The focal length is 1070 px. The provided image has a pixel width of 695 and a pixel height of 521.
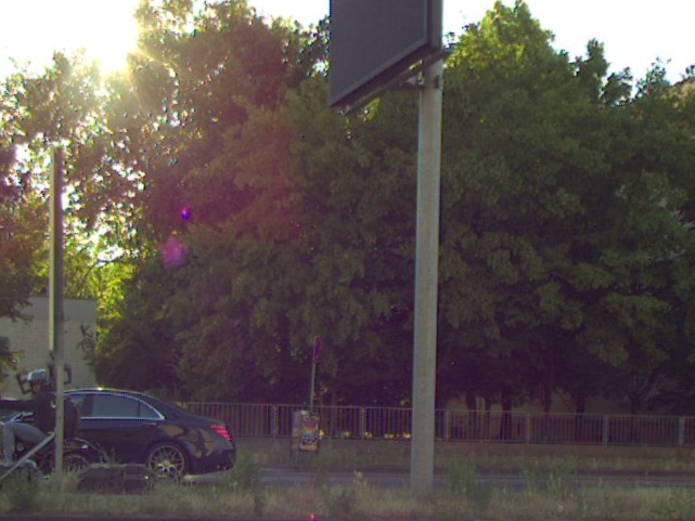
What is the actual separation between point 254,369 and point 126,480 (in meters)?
22.0

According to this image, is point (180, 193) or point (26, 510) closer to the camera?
point (26, 510)

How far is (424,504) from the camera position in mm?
10858

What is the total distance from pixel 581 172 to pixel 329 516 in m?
25.7

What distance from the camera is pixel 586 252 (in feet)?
106

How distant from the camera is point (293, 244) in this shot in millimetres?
29805

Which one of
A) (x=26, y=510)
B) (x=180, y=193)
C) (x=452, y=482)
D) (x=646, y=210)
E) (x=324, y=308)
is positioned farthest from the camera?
(x=180, y=193)

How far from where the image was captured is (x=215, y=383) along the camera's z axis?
27.8 meters

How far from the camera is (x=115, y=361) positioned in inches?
1383

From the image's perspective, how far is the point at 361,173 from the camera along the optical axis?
27.4 meters

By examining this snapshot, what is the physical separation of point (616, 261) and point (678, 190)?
2.59 m

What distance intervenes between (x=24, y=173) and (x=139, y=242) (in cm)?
2457

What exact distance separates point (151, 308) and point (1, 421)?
77.3 ft

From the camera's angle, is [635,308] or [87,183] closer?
[635,308]

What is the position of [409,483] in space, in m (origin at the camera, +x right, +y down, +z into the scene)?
(0.67, 2.37, 11.64)

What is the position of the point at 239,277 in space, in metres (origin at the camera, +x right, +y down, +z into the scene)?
(-2.75, 0.44, 26.66)

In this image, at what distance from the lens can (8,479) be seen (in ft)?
32.1

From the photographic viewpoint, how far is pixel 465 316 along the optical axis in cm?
2851

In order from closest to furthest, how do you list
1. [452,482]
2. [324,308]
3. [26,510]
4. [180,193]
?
1. [26,510]
2. [452,482]
3. [324,308]
4. [180,193]

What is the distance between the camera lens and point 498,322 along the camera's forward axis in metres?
33.8

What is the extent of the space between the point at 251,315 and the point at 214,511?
1609 cm

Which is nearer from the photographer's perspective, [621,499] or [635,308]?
[621,499]

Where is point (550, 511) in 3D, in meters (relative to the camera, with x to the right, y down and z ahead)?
(2.09, 2.51, 11.05)
